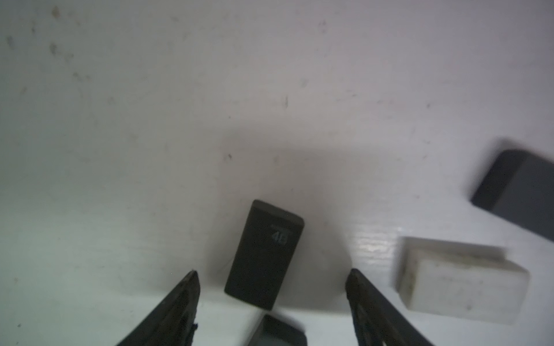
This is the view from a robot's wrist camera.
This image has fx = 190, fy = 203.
Q: Should I advise someone starting from the black eraser near (274, 333) to search to the left in the image for the off-white eraser near (472, 287)?
A: No.
Q: With scissors working up from the picture's bottom, which of the black eraser near (274, 333) or the dark eraser near (272, 232) do they reach first?
A: The black eraser.
Q: Sliding a ruler held flat across the picture from its bottom edge upward, which of the off-white eraser near (472, 287) or the dark eraser near (272, 232) does the ruler reach first?
A: The off-white eraser.
Q: Turn the photo upside down with a half-turn. Is the black eraser near (274, 333) then to the right or left of the off-white eraser near (472, 287)?
A: Right.
